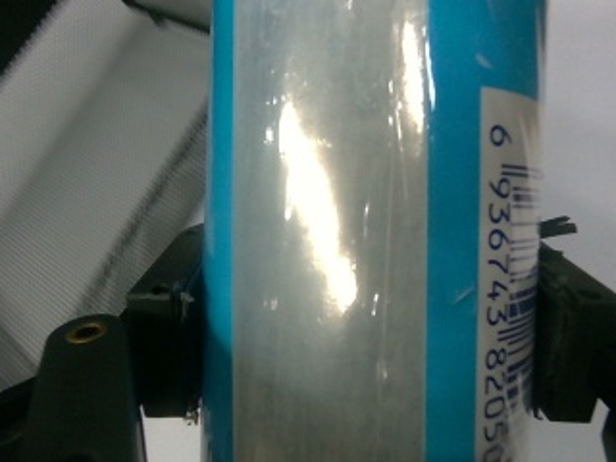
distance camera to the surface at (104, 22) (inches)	13.1
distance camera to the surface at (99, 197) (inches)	11.5
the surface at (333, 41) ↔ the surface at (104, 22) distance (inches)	13.7
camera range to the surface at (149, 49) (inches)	12.4
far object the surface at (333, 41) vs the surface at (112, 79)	surface at (112, 79)
